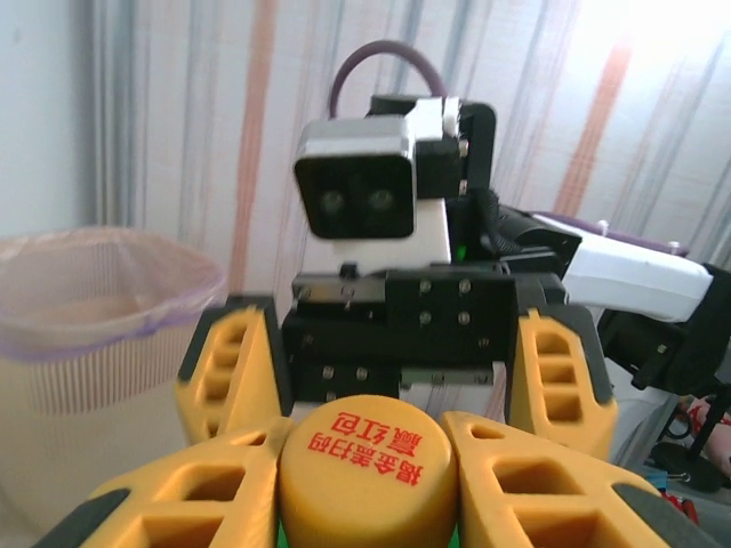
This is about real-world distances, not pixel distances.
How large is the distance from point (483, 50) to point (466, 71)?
0.036 meters

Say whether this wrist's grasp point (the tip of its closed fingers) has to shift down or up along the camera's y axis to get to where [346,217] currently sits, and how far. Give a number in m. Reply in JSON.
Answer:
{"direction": "up", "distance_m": 0.054}

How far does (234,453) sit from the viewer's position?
0.243 ft

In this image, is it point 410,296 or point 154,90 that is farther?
point 154,90

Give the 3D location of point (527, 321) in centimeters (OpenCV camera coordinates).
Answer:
(5.9, 1.8, 15.7)

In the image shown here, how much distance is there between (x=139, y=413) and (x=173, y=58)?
56.8cm

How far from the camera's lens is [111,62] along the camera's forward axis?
2.389 feet

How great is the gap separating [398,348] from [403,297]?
27 millimetres

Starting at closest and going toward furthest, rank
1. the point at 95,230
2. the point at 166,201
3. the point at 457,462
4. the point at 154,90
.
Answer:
the point at 457,462, the point at 95,230, the point at 154,90, the point at 166,201

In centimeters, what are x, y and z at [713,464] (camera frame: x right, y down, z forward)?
(66.9, 36.6, 83.7)

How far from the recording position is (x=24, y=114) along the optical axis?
26.82 inches

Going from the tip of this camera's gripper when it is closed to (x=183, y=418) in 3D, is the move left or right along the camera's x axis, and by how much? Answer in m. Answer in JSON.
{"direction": "left", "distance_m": 0.060}

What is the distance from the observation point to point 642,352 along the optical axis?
1.378ft

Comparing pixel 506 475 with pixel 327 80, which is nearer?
pixel 506 475

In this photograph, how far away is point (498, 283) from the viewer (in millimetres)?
178

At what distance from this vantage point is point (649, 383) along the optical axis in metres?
0.413

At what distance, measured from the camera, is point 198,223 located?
819 mm

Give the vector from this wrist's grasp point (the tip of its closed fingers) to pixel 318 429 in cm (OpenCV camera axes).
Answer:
(-0.8, -0.7, -1.7)

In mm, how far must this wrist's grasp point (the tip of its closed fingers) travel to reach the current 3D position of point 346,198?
91

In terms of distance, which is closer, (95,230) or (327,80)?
(95,230)

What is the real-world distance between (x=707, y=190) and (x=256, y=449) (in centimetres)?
79.3

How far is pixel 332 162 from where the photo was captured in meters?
0.150

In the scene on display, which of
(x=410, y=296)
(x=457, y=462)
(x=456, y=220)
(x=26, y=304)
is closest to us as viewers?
(x=457, y=462)

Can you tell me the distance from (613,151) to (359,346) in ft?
2.055

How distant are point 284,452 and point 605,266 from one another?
323mm

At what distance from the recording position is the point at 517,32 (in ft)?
2.067

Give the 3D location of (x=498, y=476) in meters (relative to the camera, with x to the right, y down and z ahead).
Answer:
(0.022, 0.033, 0.071)
